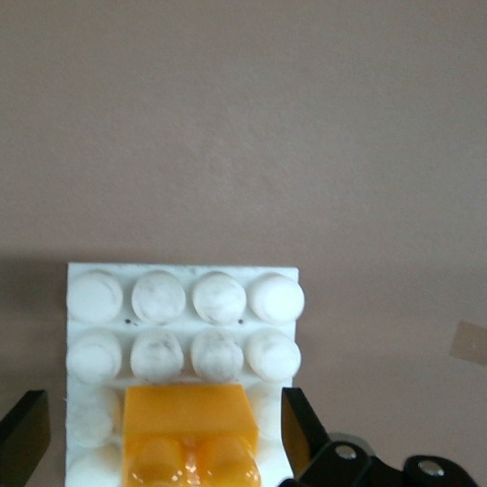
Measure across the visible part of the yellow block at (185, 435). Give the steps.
True size ≈ 6.1 cm
Opposite edges: (123, 435), (258, 435)
Size in the image = 258 - 123 = 135 px
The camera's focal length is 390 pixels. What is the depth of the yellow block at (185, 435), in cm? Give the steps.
Distance from the camera = focal length * true size / size in the image = 390 * 6.1 / 135 = 17.6 cm
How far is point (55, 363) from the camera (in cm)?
21.8
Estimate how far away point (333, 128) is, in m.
0.227
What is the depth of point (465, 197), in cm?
24.1
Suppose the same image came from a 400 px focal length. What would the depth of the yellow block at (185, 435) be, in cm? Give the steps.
Distance from the camera = focal length * true size / size in the image = 400 * 6.1 / 135 = 18.1 cm
